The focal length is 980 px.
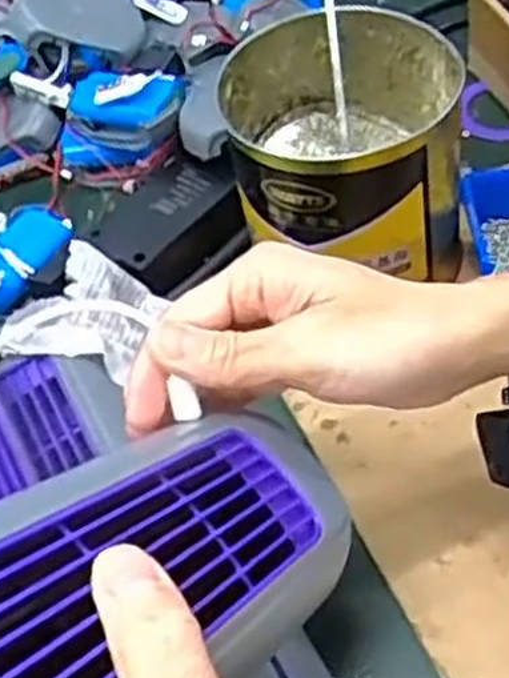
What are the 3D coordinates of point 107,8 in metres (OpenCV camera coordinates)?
(-0.094, -0.213, 0.639)

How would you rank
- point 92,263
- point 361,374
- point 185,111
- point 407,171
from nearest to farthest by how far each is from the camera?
1. point 361,374
2. point 407,171
3. point 92,263
4. point 185,111

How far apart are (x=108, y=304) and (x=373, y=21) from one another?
0.669 ft

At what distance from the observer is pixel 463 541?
0.453m

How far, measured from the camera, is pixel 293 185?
1.505 feet

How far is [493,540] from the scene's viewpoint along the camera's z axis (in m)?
0.448

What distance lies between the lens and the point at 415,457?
18.79 inches

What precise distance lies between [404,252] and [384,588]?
6.55 inches

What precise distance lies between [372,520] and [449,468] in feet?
0.150

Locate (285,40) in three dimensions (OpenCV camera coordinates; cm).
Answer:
(1.7, -15.8, 51.4)

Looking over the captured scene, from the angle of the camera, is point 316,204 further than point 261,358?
Yes

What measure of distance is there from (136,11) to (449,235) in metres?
0.276

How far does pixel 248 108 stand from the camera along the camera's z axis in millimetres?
527

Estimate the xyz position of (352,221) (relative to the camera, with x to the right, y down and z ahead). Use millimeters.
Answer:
(48, -57, 471)

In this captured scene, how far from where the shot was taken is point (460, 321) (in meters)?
0.341

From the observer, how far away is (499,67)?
60.1cm

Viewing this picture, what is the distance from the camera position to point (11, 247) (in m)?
0.592

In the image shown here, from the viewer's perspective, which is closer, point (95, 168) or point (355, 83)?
point (355, 83)

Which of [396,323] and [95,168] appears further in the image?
[95,168]

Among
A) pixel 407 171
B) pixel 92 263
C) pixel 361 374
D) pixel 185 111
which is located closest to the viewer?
pixel 361 374

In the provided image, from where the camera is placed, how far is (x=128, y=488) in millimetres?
296
